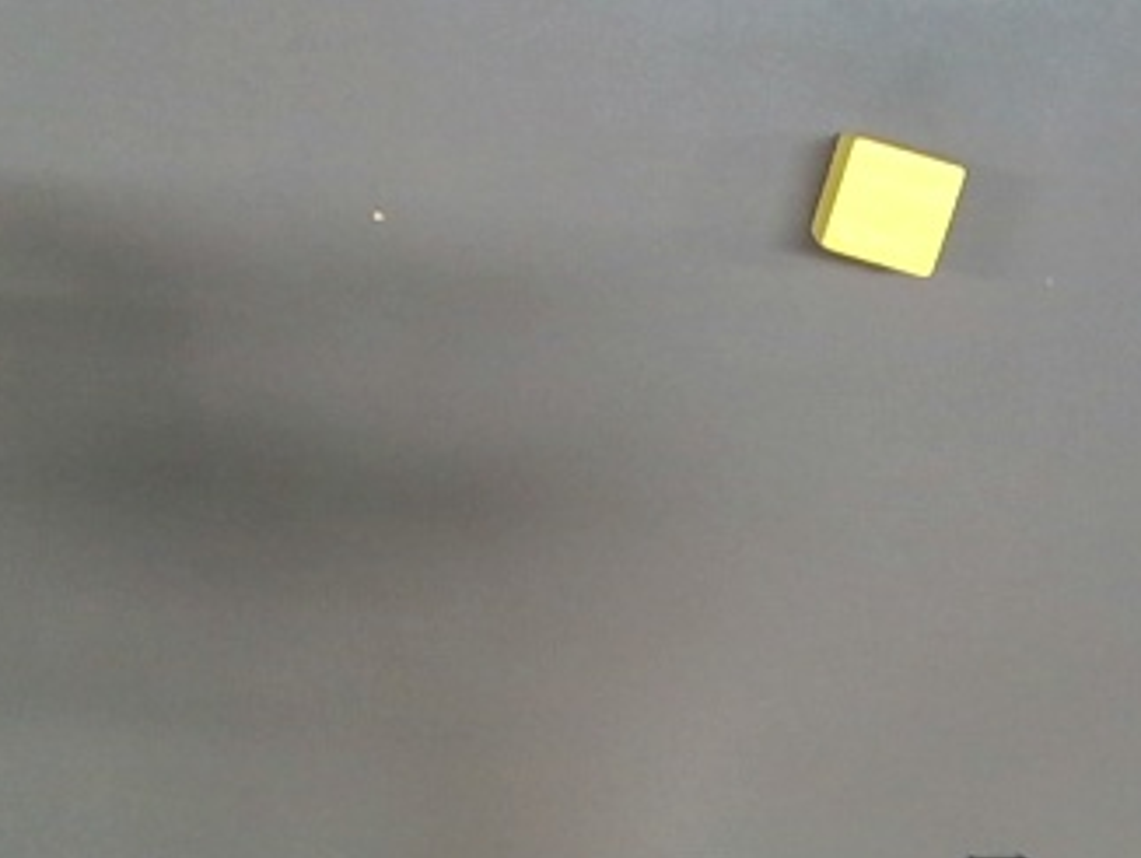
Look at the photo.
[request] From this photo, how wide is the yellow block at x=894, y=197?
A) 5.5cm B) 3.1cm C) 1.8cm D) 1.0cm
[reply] A
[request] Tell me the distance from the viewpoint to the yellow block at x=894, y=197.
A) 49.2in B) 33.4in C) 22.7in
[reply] C
